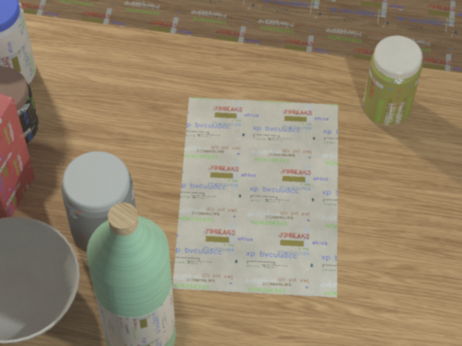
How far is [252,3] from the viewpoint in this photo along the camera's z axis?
2610mm

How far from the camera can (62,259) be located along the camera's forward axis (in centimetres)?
143.7

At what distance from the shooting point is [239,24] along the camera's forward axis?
2579 mm

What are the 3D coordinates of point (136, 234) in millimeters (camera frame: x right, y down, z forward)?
(-97, 63, 1165)

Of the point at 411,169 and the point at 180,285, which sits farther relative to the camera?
the point at 411,169

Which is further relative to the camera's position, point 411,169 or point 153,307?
point 411,169

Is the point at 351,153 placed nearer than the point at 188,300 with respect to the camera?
No

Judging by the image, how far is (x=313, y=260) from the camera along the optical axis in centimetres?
147.2

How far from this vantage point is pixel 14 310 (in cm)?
142.8

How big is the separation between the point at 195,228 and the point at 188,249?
31 millimetres

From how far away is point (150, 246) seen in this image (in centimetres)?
118.6

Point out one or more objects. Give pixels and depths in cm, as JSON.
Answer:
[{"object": "bottle", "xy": [132, 280], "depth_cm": 119.0}]

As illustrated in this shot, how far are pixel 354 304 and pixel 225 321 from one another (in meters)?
0.17

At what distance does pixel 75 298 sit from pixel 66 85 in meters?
0.33

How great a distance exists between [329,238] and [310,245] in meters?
0.03

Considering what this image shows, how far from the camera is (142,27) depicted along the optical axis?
2.57 metres

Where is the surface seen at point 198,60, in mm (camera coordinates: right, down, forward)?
(-46, -163, 1636)

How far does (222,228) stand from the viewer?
1495 millimetres
